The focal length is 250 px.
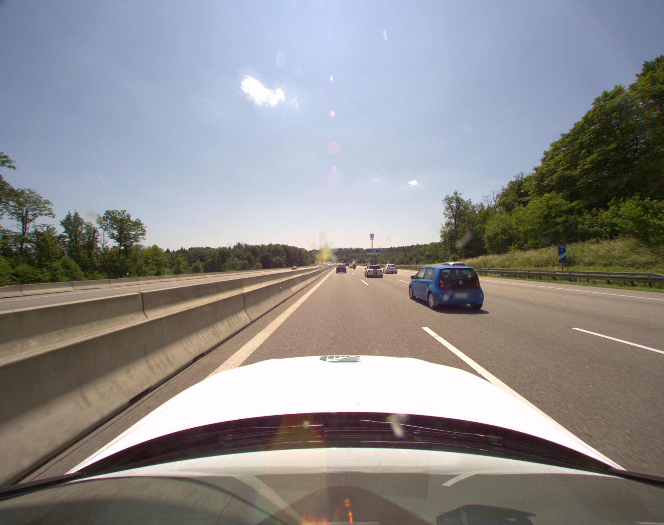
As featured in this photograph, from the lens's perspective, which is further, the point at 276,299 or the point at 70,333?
the point at 276,299

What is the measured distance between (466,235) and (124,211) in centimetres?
8706

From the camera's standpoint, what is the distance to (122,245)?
68.1 metres

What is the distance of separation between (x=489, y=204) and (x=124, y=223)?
10047 cm

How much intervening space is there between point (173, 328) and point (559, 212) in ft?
135

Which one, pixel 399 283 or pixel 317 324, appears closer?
pixel 317 324

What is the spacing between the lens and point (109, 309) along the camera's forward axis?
5.14 metres

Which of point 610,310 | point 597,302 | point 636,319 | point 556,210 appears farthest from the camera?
point 556,210

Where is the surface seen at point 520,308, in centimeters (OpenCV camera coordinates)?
(615, 156, 831)

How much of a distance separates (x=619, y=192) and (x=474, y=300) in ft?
101

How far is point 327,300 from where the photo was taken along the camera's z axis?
10.6 m

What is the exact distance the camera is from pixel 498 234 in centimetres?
4486

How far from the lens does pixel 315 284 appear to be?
62.2 feet

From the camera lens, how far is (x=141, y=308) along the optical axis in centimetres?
593

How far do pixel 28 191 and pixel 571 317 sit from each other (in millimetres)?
79312

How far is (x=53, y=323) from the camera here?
4.14 m

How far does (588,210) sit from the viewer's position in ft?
85.2

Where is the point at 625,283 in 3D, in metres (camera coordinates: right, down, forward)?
(18.09, 1.37, 15.55)

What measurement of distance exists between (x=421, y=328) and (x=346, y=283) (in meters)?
13.4

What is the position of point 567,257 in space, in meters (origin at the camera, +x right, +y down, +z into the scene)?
(18.57, -0.27, 20.02)

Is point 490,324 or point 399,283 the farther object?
point 399,283

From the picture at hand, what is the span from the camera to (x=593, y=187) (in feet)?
86.4

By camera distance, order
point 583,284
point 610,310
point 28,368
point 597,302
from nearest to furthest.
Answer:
point 28,368
point 610,310
point 597,302
point 583,284
